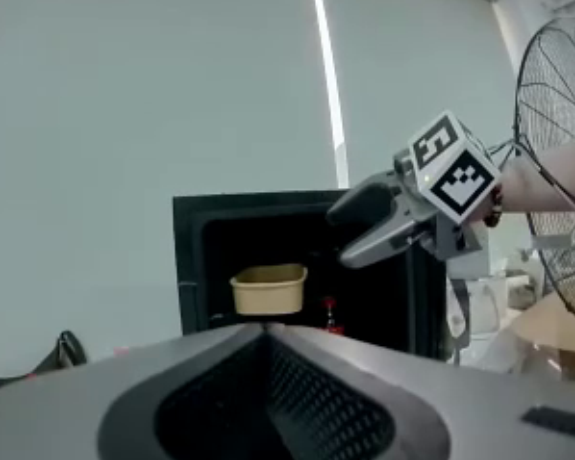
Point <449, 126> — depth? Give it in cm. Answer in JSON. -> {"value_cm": 27.3}
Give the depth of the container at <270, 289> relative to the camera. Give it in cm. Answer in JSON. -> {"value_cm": 41.4}
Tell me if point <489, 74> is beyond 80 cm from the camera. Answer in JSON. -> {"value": true}
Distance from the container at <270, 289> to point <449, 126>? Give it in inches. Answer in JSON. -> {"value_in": 12.0}
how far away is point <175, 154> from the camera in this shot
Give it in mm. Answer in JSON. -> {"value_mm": 877}
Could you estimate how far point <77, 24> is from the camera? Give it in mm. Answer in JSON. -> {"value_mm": 701}
